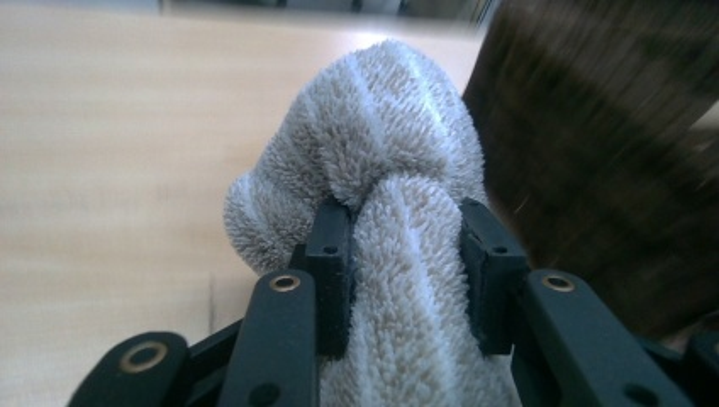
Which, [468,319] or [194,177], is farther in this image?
[194,177]

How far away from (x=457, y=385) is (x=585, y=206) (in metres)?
0.126

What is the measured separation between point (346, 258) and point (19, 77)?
0.264m

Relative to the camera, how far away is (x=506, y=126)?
197 millimetres

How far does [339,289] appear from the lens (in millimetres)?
76

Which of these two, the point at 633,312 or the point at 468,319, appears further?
the point at 633,312

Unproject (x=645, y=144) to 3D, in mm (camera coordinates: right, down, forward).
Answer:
(108, -22, 137)

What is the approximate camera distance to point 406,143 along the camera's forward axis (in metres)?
0.090

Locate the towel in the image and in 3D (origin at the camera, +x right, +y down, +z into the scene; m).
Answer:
(385, 211), at (0.007, 0.002, 0.088)

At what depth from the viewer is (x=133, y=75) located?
9.72 inches

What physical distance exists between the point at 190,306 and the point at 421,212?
0.117m

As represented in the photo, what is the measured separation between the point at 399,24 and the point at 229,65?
1806 mm

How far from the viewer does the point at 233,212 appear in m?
0.121

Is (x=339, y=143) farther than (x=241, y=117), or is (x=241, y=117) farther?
(x=241, y=117)

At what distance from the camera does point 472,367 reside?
2.98 inches

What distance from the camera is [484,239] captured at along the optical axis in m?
0.081

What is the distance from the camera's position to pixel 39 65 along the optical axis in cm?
23.4

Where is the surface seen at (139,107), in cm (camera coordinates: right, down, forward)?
(-13.7, -5.9, 22.8)
